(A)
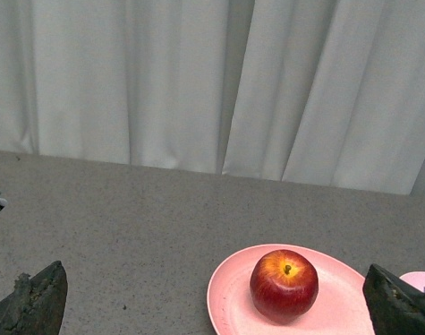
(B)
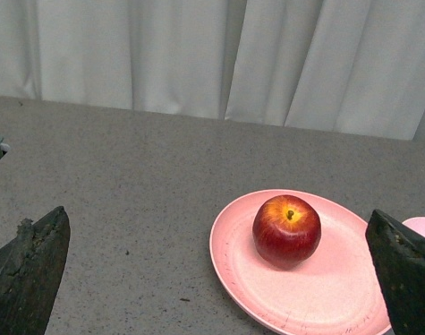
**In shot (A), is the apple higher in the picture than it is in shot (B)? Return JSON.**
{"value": "no"}

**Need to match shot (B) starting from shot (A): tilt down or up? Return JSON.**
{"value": "down"}

